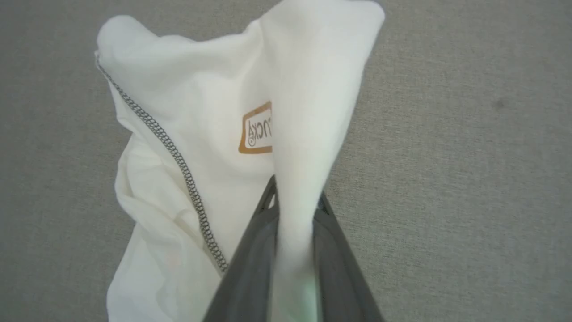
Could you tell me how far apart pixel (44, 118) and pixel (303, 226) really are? about 28.6 cm
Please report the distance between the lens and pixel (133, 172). about 14.8 cm
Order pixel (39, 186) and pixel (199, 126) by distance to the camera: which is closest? pixel (199, 126)
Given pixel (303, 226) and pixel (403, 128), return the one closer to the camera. pixel (303, 226)
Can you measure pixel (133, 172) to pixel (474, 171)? about 24.5 cm
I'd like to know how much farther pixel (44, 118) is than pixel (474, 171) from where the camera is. about 4.5 cm
